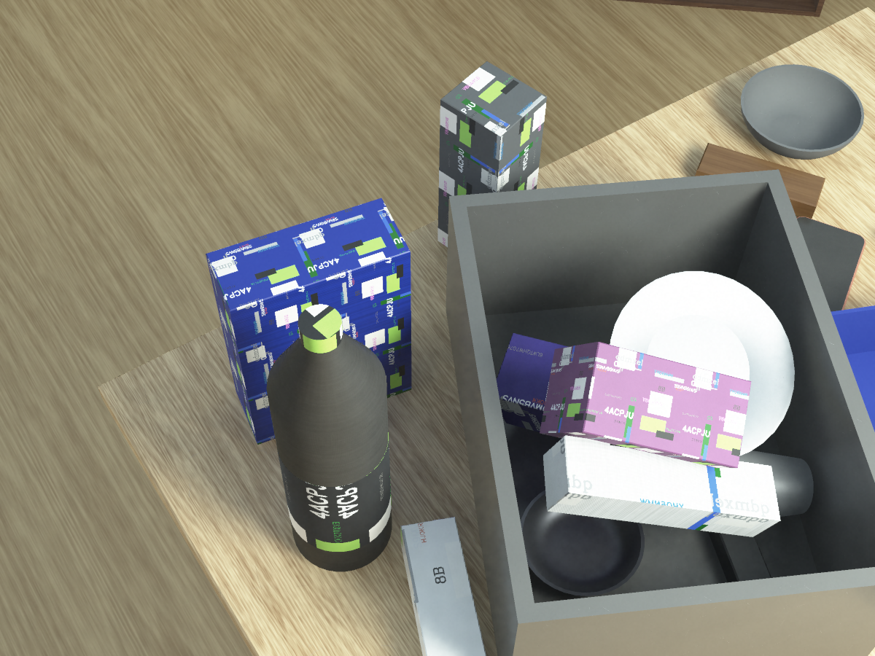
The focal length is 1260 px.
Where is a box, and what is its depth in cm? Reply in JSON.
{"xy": [658, 488], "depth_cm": 96.2}
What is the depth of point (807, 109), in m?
1.415
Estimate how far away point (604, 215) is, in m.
1.143
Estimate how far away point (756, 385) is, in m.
1.068
